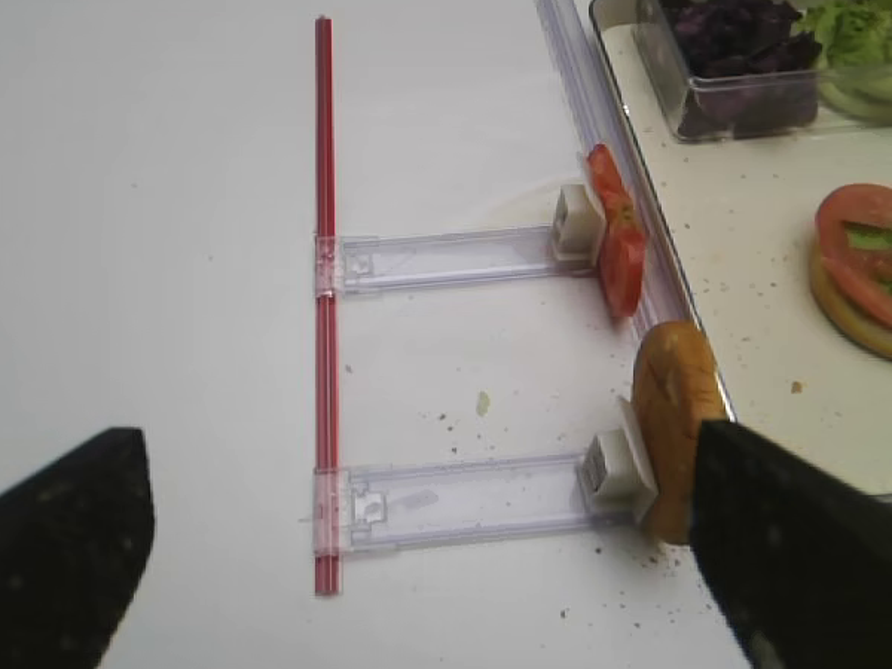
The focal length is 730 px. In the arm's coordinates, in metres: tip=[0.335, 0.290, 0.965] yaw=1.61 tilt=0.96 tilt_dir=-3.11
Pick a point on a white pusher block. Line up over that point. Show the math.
White pusher block: pixel (613, 466)
Where the gripper would land: (417, 662)
Gap right in the picture ≈ 0.080 m
Gap up in the picture ≈ 0.064 m
Picture right, in the arm's axes = (cos(yaw), sin(yaw)) = (cos(1.61), sin(1.61)) = (-0.039, 0.999)
Picture up, in the arm's axes = (-sin(yaw), cos(yaw)) = (-0.999, -0.039)
Move = gap right × picture right + gap up × picture up = 0.080 × (-0.039, 0.999) + 0.064 × (-0.999, -0.039) = (-0.067, 0.077) m
New position = tip + move = (0.335, 0.290) + (-0.067, 0.077) = (0.268, 0.367) m
Length of the move = √((-0.067)² + 0.077²) = 0.102 m
Already lined up (within 0.02 m)? 0.102 ≥ 0.02, so no
